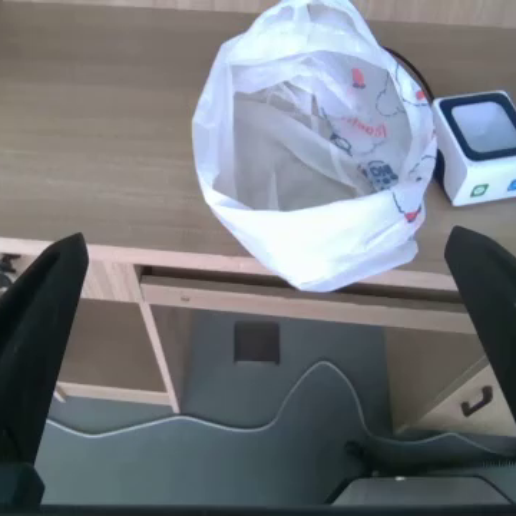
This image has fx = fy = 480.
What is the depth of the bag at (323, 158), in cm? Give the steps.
Physical size ≈ 31.3 cm
Edge pixels: (228, 42), (407, 261)
Apparent size = √((407 − 228)² + (261 − 42)²) = 283 px
Distance = focal length × physical size ÷ apparent size = 480 × 31.3 ÷ 283 = 53.1 cm
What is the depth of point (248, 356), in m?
1.172
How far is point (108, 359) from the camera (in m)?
1.045
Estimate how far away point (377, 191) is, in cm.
53.1
